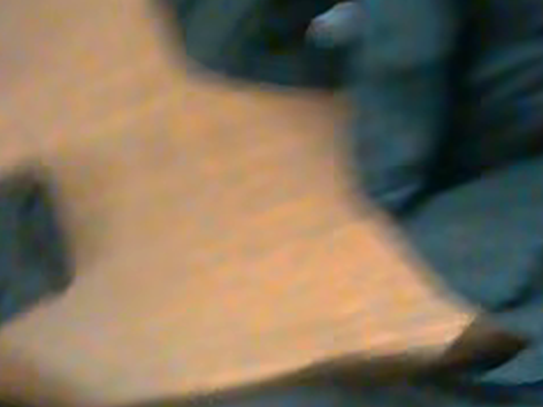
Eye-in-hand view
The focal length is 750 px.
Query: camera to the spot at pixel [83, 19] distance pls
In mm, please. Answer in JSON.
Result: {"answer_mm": 416}
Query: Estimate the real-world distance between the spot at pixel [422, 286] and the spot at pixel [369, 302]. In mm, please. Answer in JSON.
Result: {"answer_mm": 29}
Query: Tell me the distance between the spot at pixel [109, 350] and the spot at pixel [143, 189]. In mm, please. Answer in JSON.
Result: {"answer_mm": 93}
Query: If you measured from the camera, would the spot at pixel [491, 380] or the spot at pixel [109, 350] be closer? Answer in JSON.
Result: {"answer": "spot at pixel [491, 380]"}
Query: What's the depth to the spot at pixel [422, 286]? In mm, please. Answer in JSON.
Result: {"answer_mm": 381}
